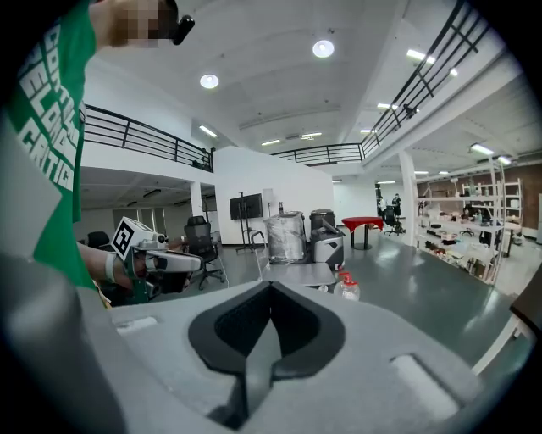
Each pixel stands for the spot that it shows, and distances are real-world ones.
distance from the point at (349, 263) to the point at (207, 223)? Around 9.4 ft.
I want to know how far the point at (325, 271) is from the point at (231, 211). Roughly 10.5 ft in a straight line.
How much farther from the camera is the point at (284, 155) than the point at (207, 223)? The point at (284, 155) is 9.5 ft farther back.
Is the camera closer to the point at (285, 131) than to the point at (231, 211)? no
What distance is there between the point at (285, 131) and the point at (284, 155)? Around 9.4 ft.
